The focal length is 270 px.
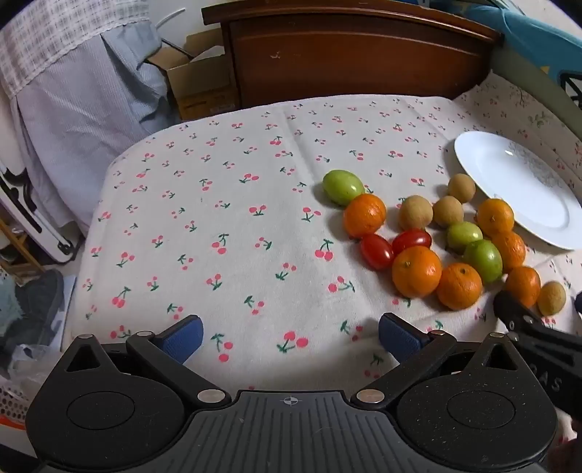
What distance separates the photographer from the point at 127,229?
8.50 inches

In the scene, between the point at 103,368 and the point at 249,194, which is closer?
the point at 103,368

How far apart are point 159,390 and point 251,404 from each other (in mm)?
25

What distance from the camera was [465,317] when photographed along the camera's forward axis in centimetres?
14.9

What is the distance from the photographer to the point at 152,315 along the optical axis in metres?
0.17

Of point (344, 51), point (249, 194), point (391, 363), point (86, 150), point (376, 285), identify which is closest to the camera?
point (391, 363)

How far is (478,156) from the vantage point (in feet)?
0.84

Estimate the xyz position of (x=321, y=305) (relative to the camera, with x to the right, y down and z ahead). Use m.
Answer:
(0.019, 0.034, 0.165)

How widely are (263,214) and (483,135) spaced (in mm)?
321

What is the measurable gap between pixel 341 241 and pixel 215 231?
98 mm

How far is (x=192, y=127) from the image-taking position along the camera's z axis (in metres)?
0.31

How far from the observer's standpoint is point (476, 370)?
0.06 metres

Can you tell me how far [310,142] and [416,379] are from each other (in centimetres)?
26.4

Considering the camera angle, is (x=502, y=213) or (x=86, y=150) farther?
(x=86, y=150)

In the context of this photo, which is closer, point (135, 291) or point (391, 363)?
point (391, 363)

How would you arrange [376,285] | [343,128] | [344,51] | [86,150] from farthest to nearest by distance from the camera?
[86,150]
[344,51]
[343,128]
[376,285]

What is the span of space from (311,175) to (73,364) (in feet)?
0.75

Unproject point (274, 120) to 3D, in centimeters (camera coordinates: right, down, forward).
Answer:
(-2.2, -16.3, 31.3)

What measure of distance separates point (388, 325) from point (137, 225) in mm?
219

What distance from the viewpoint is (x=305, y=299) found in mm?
168

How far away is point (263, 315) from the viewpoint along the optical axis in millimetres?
164

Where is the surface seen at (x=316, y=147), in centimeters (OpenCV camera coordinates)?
(2.7, -11.0, 27.2)

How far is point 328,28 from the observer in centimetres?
29.2
